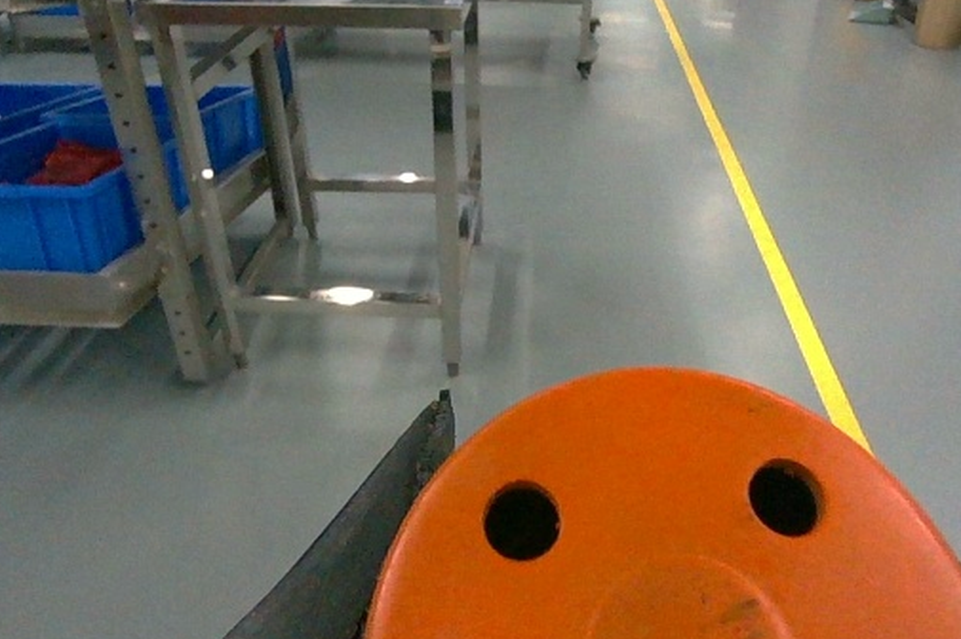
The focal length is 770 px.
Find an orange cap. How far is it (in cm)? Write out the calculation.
Pixel: (686, 544)
Endpoints: (400, 530), (937, 530)
Size in the image = 937 − 400 = 537 px
Real size ≈ 5.3 cm
Depth = focal length × real size ÷ size in the image = 770 × 5.3 ÷ 537 = 7.6 cm
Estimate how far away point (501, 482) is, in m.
0.073
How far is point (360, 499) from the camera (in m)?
0.081
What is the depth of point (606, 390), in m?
0.073
